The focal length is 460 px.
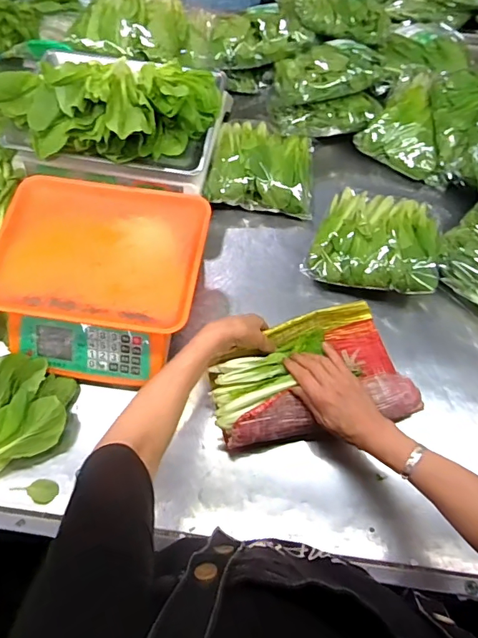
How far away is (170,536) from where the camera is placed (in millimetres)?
612

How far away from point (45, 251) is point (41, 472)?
1.020 ft

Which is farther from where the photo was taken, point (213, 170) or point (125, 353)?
point (213, 170)

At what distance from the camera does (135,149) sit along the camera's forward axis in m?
0.74

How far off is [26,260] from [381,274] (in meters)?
0.52

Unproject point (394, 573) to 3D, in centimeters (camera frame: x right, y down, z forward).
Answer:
(19.6, 32.1, 58.5)

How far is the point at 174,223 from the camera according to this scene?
0.69m

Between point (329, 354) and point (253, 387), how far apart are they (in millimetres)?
113

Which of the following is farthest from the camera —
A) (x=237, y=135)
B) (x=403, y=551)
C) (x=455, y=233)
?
(x=237, y=135)

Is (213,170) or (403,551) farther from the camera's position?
(213,170)

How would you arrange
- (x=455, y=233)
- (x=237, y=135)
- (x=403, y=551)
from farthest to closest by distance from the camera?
(x=237, y=135) > (x=455, y=233) > (x=403, y=551)

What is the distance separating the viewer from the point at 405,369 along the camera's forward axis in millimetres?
714

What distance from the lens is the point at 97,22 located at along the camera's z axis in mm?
877

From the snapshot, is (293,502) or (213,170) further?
(213,170)

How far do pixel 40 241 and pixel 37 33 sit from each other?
600 mm

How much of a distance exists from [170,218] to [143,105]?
0.18 m

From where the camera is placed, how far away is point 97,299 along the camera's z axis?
0.64 meters

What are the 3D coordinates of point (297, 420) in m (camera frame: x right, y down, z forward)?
(0.079, 0.135, 0.618)

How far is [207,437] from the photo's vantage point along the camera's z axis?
67.3 centimetres

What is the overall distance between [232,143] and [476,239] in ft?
1.43

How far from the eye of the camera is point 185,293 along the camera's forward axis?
2.108 ft

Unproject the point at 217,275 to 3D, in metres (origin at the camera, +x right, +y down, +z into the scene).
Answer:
(-0.037, -0.074, 0.786)

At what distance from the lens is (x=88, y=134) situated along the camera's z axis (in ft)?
2.37
